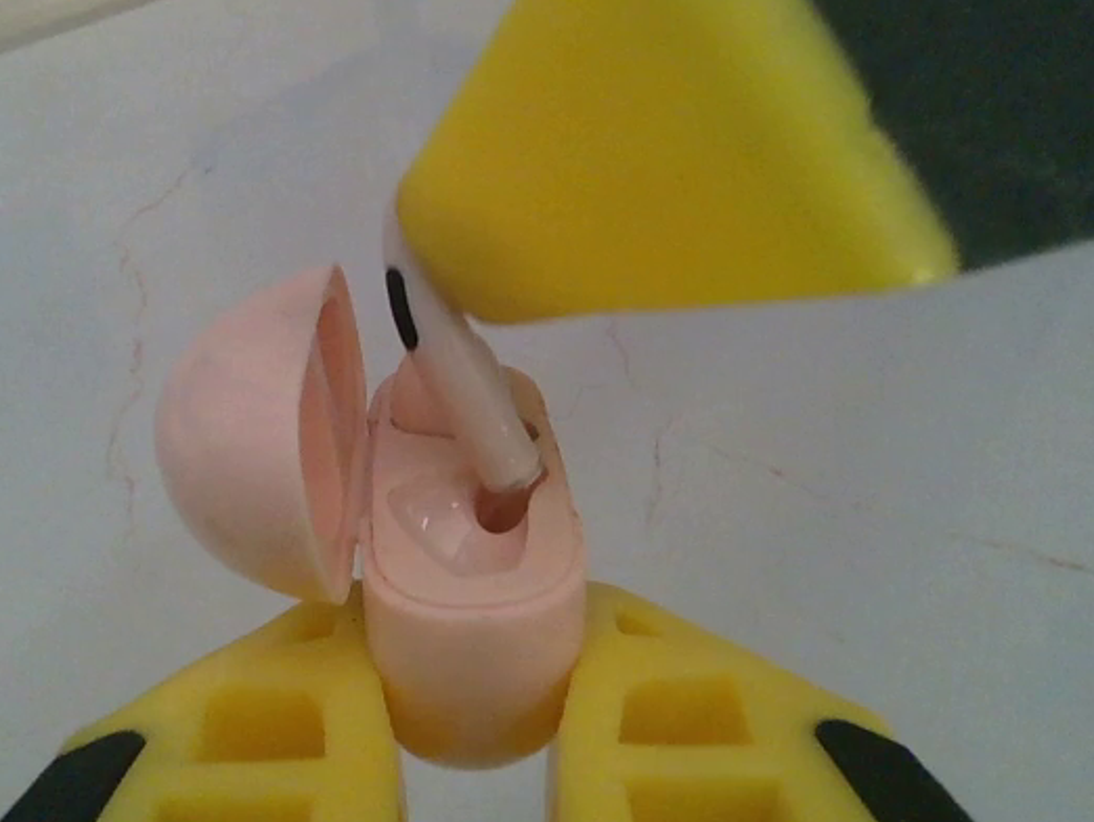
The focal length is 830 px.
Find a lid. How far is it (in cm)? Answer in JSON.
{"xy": [263, 407], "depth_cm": 6.8}
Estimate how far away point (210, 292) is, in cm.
31.3
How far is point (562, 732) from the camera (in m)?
0.06
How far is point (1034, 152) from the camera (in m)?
0.05
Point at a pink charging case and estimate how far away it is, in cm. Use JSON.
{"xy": [286, 474], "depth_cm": 6.4}
